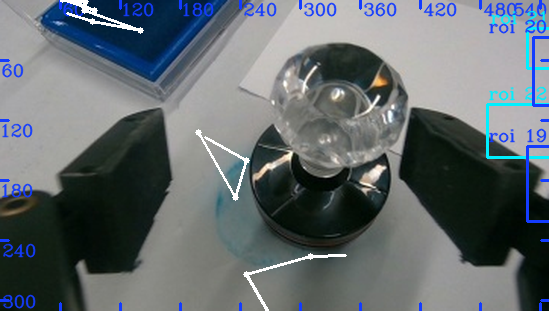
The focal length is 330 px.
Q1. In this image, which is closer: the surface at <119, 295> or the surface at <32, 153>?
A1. surface at <119, 295>

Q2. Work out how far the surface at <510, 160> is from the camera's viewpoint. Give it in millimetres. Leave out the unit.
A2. 73

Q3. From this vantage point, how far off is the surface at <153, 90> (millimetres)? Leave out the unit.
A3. 160

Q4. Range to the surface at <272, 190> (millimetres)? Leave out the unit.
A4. 118

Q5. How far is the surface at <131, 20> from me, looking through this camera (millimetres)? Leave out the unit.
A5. 173

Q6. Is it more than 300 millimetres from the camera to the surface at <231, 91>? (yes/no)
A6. no

